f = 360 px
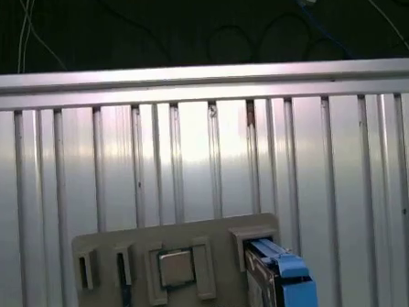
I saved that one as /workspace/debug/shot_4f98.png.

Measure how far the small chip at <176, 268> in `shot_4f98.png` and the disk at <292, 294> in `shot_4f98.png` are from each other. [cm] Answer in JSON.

{"value_cm": 16.2}

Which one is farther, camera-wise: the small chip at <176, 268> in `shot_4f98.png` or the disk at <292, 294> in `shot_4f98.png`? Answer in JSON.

{"value": "small chip"}

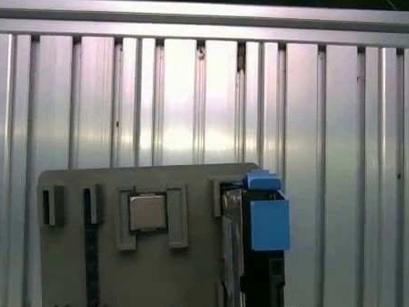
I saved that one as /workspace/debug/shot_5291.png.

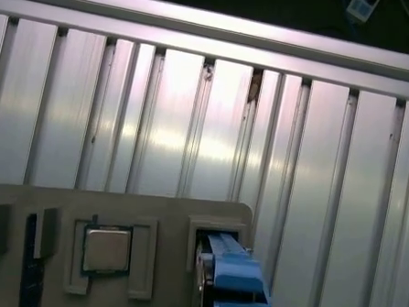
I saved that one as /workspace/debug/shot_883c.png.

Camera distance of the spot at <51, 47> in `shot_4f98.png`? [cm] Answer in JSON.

{"value_cm": 123.0}

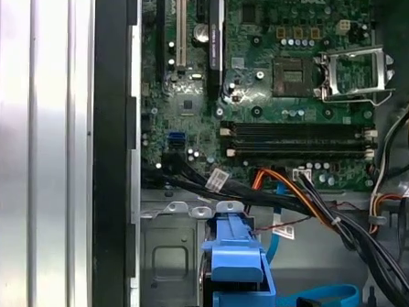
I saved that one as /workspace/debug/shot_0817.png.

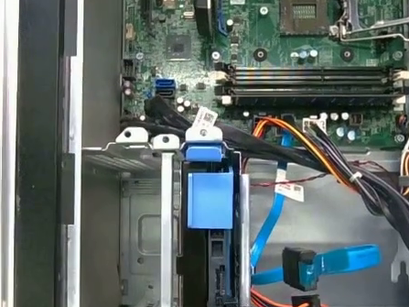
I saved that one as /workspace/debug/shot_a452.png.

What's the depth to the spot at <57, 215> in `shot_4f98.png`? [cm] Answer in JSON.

{"value_cm": 36.9}

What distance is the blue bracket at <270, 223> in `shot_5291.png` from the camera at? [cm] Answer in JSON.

{"value_cm": 18.7}

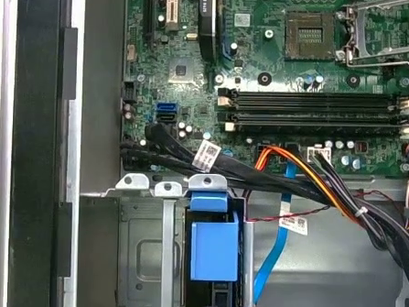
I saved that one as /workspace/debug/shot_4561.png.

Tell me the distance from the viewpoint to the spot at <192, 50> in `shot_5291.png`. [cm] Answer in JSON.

{"value_cm": 36.4}

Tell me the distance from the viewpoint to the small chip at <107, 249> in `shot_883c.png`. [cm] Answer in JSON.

{"value_cm": 26.2}

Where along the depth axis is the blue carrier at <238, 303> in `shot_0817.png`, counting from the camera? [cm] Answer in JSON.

{"value_cm": 11.2}

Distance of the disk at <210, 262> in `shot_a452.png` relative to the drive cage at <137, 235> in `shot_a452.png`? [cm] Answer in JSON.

{"value_cm": 16.4}

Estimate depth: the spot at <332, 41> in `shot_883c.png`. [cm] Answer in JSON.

{"value_cm": 30.1}

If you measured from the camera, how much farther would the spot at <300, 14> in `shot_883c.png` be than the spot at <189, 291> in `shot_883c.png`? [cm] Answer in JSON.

{"value_cm": 90.4}

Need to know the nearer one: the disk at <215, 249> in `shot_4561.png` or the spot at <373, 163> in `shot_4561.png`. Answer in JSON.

{"value": "disk at <215, 249> in `shot_4561.png`"}

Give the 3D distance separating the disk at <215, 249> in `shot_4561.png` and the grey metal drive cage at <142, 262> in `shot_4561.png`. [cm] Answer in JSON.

{"value_cm": 17.1}

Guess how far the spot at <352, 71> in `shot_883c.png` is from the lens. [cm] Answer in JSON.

{"value_cm": 30.0}

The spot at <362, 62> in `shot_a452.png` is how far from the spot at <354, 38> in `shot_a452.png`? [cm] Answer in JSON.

{"value_cm": 2.1}

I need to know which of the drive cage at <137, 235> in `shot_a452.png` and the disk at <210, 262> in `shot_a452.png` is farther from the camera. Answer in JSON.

{"value": "drive cage"}

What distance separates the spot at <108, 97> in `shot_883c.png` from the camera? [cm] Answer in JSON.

{"value_cm": 29.5}

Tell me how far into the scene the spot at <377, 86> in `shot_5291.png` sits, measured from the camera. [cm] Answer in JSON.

{"value_cm": 36.6}

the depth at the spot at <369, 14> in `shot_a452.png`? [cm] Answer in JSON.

{"value_cm": 32.0}

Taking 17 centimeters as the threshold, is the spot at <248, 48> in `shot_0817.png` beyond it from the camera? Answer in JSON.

{"value": true}

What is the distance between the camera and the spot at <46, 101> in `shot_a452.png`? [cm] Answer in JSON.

{"value_cm": 16.0}

